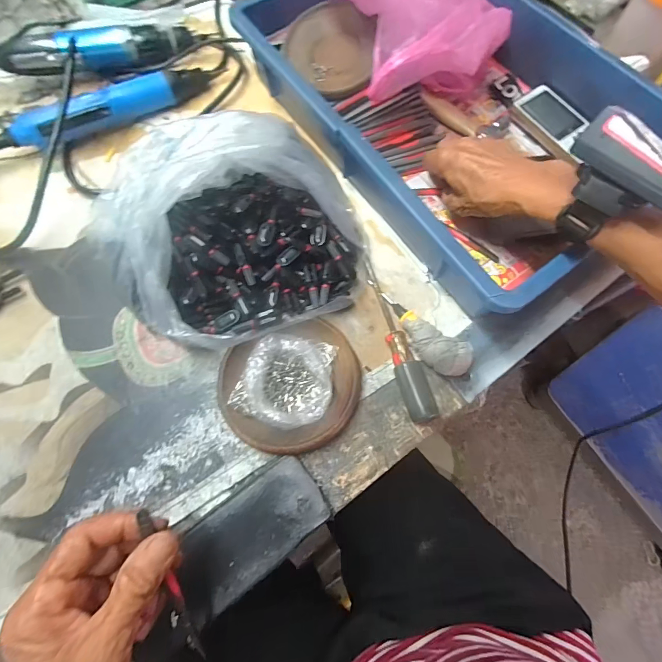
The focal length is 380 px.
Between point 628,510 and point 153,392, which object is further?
point 628,510

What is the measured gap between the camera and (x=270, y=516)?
29.2 centimetres

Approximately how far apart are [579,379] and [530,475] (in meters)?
0.26

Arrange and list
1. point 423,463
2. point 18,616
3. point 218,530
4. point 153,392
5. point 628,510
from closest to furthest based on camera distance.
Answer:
point 18,616 → point 218,530 → point 153,392 → point 423,463 → point 628,510

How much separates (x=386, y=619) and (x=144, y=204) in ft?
1.37

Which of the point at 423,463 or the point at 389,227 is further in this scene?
the point at 423,463

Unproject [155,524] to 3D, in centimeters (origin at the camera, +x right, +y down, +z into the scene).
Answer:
(-10.0, 11.0, 22.8)

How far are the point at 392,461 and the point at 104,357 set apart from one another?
0.27m

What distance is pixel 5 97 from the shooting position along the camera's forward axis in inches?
17.15

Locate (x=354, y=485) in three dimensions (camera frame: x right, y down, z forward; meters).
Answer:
(0.020, 0.122, 0.307)

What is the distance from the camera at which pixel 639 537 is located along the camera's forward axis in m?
0.84

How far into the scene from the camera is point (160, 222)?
0.965 ft

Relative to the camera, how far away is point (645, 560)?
83.2 centimetres

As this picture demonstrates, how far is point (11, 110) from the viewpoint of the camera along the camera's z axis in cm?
42.6

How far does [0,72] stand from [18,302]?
0.905 feet

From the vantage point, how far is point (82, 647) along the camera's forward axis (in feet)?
0.62

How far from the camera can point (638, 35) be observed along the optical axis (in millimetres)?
373

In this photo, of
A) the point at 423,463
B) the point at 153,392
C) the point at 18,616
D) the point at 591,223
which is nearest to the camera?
the point at 18,616

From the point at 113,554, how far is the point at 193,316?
17.8 cm

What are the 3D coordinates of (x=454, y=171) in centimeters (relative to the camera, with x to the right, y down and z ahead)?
(10.6, -13.7, 30.7)

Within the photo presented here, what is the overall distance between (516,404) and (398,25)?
2.905 feet

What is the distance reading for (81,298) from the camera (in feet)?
1.19
